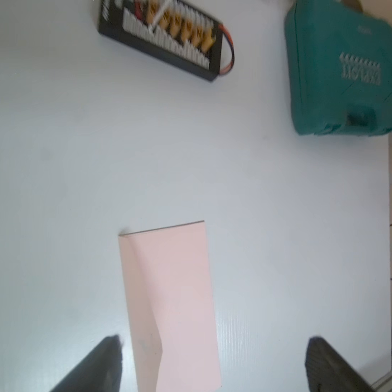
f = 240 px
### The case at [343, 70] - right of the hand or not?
Yes.

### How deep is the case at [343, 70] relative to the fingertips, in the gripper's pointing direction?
Close to 369 millimetres.

